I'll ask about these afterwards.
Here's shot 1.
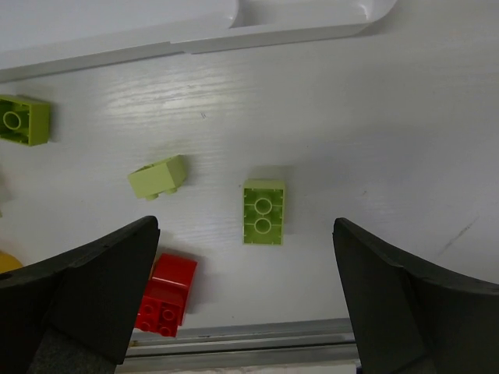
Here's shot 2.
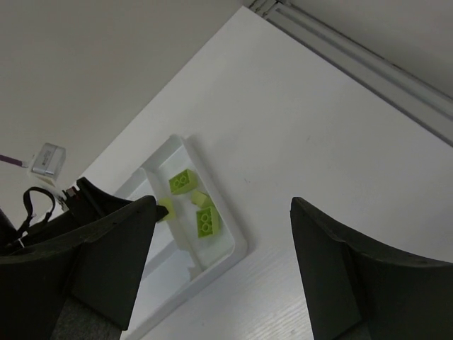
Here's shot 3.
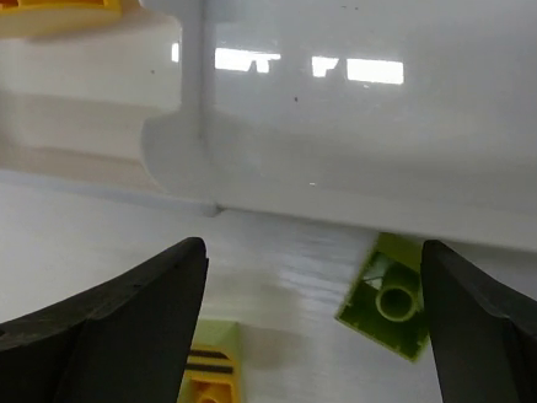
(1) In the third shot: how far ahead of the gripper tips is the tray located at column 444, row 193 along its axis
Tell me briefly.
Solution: About 2.5 centimetres, forward only.
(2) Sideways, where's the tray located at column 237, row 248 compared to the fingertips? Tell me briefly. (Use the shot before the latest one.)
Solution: 1.2 centimetres right.
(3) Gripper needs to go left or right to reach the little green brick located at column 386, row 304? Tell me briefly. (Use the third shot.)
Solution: Right, I think.
